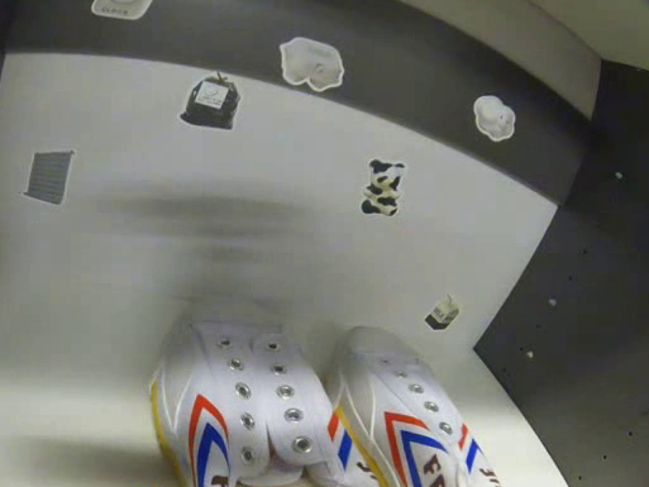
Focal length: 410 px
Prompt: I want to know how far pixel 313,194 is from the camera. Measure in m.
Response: 0.309 m, roughly.

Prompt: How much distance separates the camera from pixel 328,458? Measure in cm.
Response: Somewhere near 16.3 cm.

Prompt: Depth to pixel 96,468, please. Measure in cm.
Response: I'd say 13.2 cm.

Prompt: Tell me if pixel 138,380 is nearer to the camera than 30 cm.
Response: Yep

